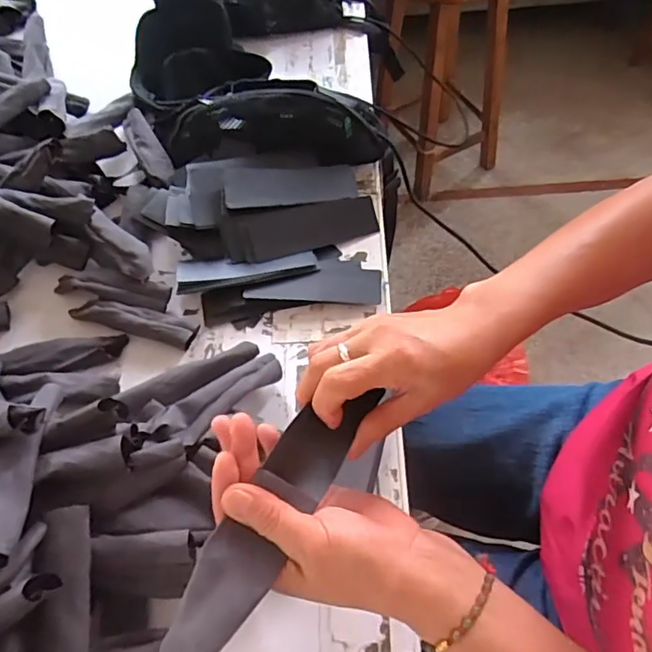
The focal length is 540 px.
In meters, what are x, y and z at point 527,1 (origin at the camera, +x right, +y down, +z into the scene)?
(0.758, -1.218, 1.914)

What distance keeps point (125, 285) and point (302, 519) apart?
382mm

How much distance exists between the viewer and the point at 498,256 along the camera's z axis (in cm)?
165.3

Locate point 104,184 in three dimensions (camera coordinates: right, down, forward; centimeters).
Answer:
(-27.9, -18.1, 69.0)

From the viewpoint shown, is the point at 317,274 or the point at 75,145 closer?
the point at 317,274

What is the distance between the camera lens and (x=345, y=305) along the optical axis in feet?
1.931

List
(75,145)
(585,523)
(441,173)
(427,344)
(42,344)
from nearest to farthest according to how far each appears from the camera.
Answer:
(427,344), (585,523), (42,344), (75,145), (441,173)

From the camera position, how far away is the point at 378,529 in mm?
327

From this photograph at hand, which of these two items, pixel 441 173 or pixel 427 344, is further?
pixel 441 173

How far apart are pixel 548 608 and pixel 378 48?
32.25 inches

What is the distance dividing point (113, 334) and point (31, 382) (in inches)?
3.52

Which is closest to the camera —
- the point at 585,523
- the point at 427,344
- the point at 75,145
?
the point at 427,344

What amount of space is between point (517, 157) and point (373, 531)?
1653mm

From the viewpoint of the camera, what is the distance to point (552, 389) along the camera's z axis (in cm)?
59.8

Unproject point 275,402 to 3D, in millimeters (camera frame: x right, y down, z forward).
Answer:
(-49, 75, 550)

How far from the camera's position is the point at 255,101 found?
638mm

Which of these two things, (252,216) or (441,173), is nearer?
(252,216)

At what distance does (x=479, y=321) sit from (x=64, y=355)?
17.29 inches

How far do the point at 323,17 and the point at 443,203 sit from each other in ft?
2.871

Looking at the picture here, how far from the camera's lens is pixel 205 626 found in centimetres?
30.2

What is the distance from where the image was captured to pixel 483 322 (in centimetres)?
35.9

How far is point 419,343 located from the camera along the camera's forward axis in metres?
0.336

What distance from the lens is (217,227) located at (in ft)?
2.039
